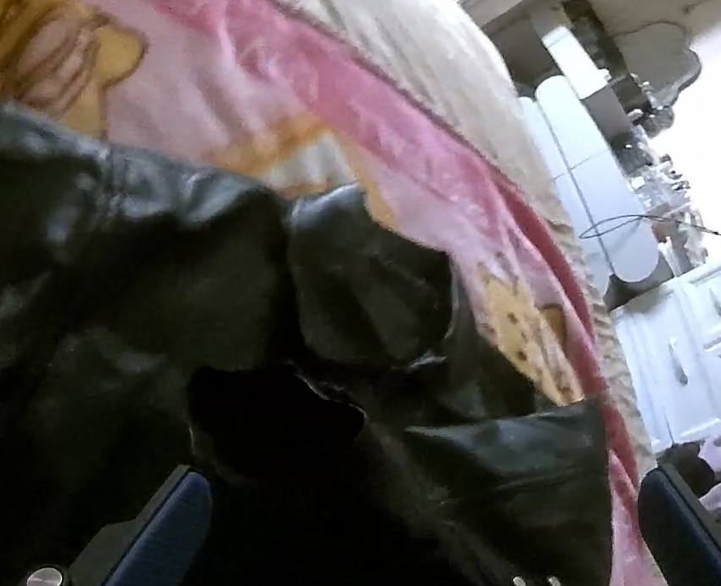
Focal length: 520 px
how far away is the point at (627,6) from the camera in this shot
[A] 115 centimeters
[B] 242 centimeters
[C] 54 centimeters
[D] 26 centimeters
B
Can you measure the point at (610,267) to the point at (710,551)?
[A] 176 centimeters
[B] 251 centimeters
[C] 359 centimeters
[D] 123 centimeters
A
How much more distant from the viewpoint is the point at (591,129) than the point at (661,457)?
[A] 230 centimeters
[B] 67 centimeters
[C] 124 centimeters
B
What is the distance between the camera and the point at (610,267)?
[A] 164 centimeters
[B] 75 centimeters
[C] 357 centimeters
A
